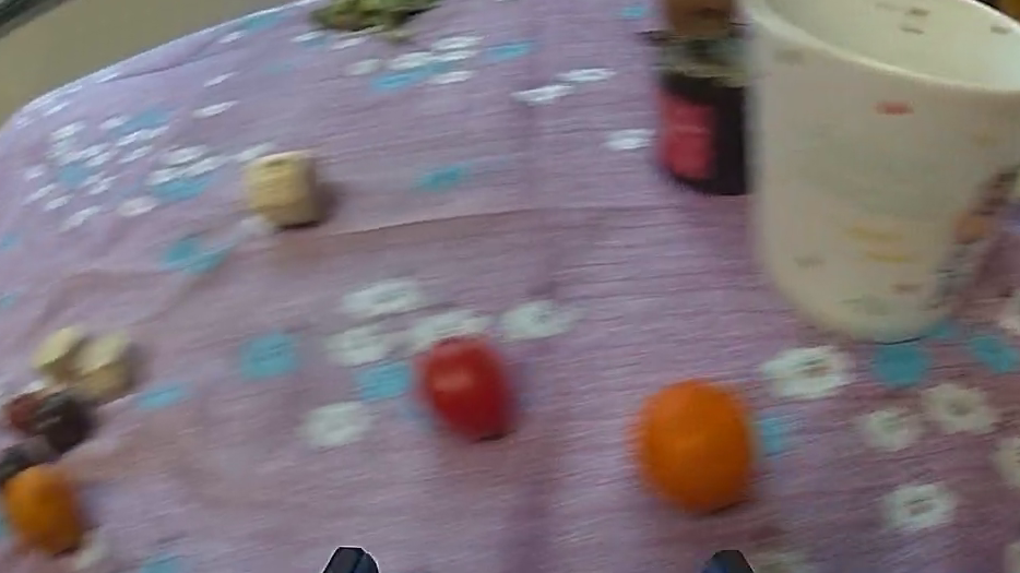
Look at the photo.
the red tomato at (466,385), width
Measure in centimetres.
Just about 2.5cm.
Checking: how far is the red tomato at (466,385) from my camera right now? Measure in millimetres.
That's 190mm.
